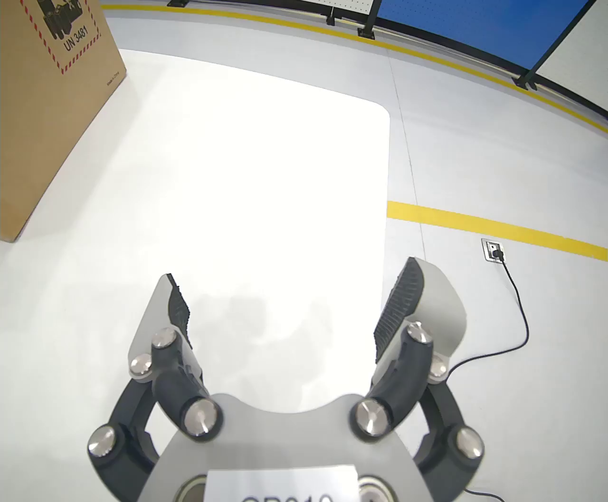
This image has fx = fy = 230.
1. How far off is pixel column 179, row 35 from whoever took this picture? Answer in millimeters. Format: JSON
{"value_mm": 1467}
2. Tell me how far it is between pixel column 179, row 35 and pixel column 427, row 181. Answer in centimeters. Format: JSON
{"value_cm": 189.3}
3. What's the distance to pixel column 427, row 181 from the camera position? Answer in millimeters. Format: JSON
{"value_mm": 1151}
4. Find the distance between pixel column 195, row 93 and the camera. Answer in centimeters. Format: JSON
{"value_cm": 33.7}
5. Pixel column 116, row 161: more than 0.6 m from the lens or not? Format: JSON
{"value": false}
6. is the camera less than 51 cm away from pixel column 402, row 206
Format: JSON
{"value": false}
